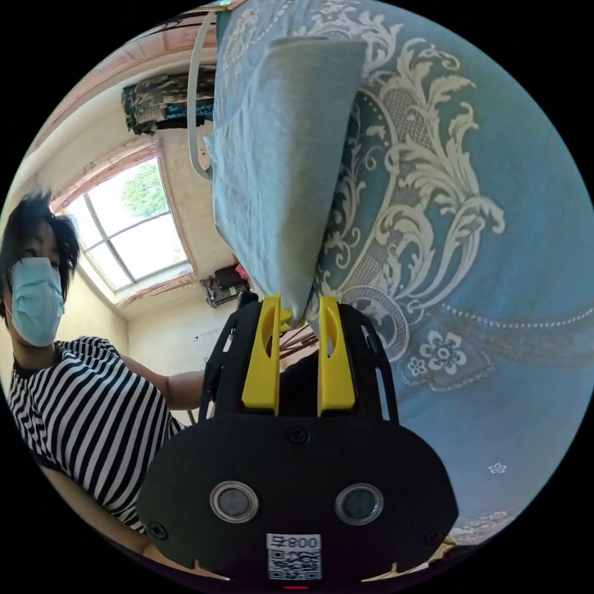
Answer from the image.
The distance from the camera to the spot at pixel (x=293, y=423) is 0.048 m.
